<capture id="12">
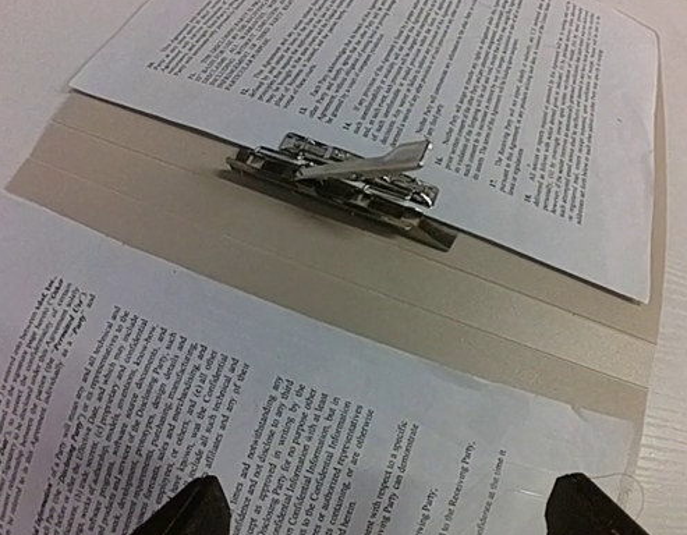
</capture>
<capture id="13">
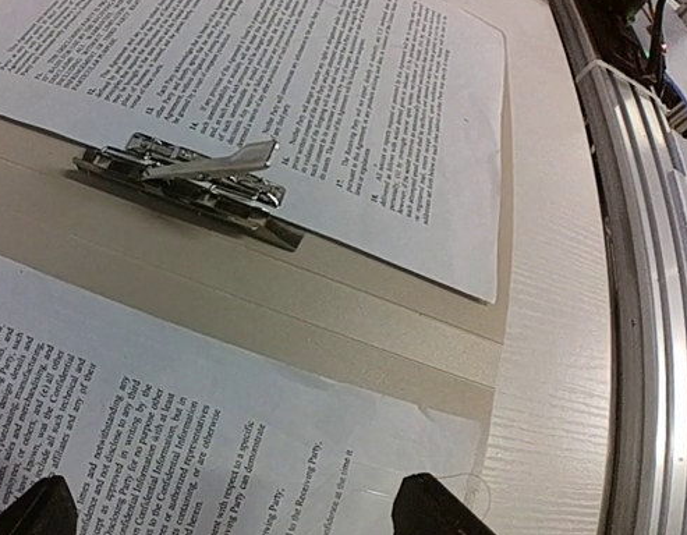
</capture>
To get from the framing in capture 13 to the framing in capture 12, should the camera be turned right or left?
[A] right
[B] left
[B]
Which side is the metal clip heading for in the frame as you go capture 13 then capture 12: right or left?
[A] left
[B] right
[B]
